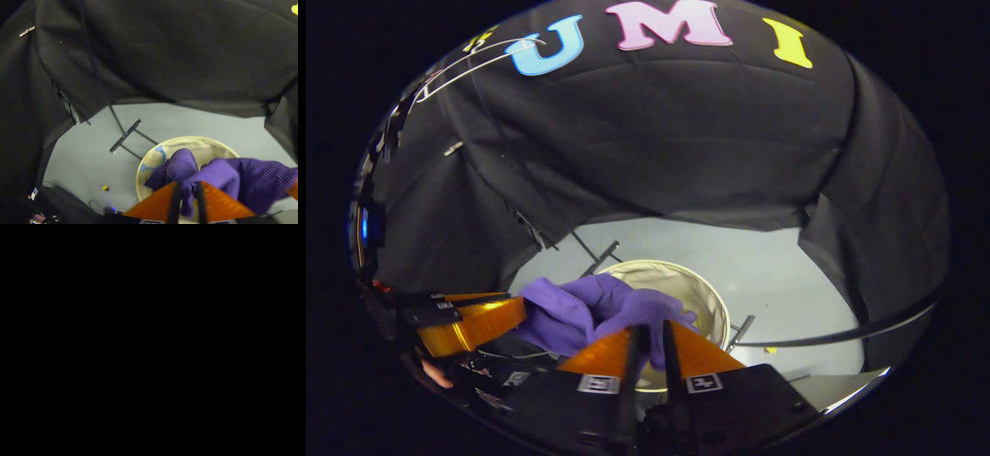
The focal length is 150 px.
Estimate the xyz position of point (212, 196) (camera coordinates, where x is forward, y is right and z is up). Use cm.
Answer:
(9.1, 4.6, -7.8)

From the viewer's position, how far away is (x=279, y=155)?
798 millimetres

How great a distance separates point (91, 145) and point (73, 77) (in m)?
0.528

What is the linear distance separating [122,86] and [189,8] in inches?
24.89

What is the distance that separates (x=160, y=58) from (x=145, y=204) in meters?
0.662

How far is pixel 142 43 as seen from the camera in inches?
23.79

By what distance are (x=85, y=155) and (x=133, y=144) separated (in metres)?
0.361

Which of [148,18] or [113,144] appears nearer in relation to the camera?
[148,18]

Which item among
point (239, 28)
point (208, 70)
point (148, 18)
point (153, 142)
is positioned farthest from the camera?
point (153, 142)

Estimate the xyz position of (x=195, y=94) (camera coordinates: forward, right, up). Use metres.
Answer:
(0.795, 0.256, 0.111)

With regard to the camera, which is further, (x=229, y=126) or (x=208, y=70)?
(x=229, y=126)

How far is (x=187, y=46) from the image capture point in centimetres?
54.2

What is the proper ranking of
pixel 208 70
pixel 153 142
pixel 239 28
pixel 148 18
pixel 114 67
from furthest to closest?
pixel 153 142 → pixel 114 67 → pixel 208 70 → pixel 148 18 → pixel 239 28

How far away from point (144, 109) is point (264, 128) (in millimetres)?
1017

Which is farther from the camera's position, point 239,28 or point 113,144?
point 113,144

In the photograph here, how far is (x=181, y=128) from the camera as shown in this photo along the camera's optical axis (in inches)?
39.58

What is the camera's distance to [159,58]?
64.5cm

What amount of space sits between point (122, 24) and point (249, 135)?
1196mm

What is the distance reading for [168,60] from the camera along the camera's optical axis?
2.107 ft

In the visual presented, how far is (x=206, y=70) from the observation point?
2.040 feet

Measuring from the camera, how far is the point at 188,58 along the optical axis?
1.958 feet

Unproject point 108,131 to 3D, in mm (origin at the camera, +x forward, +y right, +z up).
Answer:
(1010, -292, -145)

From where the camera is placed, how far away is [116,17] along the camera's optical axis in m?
0.516
